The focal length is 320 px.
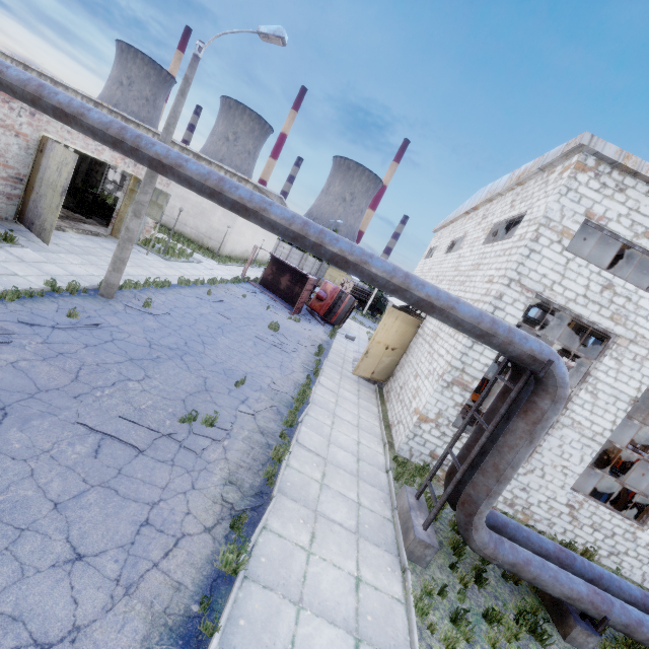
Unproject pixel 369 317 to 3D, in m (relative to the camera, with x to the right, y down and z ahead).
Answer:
(6.61, -0.97, 47.53)

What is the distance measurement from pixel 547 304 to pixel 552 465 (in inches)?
214

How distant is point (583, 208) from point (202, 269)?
21765 millimetres

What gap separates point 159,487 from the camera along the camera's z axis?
18.8ft

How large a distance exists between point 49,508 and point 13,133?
50.0ft

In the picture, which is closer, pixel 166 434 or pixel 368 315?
pixel 166 434

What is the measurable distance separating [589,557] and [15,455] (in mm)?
15951

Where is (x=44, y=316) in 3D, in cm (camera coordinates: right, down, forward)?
(-753, -20, 871)

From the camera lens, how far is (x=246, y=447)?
7.86 m

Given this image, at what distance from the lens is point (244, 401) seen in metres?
9.79

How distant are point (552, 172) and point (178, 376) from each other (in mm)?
13535

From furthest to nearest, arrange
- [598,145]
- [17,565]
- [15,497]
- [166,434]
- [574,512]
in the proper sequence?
[574,512] → [598,145] → [166,434] → [15,497] → [17,565]

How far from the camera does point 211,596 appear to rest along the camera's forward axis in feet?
14.3

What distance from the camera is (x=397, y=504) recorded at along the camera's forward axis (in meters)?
8.42

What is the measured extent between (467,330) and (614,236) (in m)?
7.45

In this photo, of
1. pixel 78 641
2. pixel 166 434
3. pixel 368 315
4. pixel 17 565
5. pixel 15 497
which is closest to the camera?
pixel 78 641

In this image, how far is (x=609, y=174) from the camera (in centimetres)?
948

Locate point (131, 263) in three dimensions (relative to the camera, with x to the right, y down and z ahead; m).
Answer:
(-10.08, -3.20, 16.94)

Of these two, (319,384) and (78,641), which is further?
(319,384)

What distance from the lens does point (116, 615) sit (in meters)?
3.85

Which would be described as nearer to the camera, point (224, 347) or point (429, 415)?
point (429, 415)

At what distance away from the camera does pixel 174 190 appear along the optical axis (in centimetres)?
3216

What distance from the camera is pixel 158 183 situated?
2128cm
